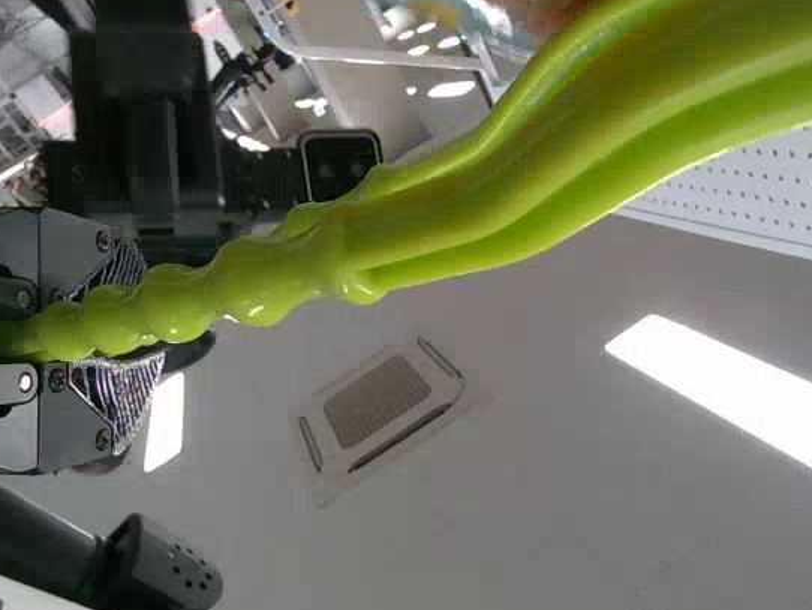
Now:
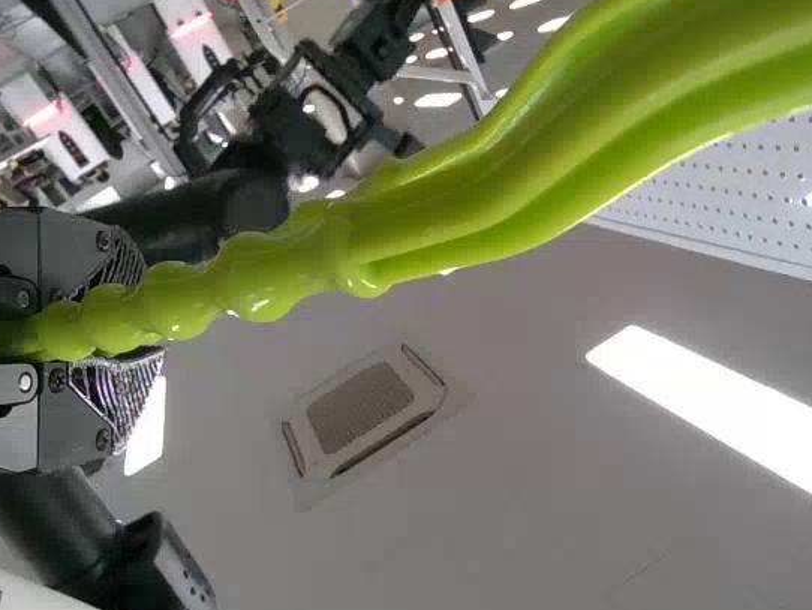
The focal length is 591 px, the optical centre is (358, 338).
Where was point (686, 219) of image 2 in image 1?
[708, 205]
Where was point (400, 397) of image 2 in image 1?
[417, 391]
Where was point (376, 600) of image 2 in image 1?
[396, 595]
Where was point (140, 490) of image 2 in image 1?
[163, 486]
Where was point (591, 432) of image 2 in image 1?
[611, 424]
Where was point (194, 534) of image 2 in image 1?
[213, 530]
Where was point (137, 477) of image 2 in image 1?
[155, 473]
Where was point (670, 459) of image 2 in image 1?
[693, 451]
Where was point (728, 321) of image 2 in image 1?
[753, 309]
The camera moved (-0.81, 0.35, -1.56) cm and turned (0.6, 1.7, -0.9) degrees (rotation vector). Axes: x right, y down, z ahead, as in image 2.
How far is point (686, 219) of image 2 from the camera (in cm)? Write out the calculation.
Same point in image 1: (708, 205)
Lens distortion: small
Without the rotation = (708, 205) rotated by (-0.6, -1.7, 0.9) degrees = (686, 219)
Disparity in x = 686 − 686 = 0 px, too small to triangulate
Depth ≈ 63.8 cm
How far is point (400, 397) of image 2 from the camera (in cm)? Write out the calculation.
Same point in image 1: (417, 391)
Lens distortion: small
Without the rotation = (417, 391) rotated by (-0.6, -1.7, 0.9) degrees = (399, 398)
Disparity in x = 399 − 400 = -1 px, too small to triangulate
Depth ≈ 301.0 cm
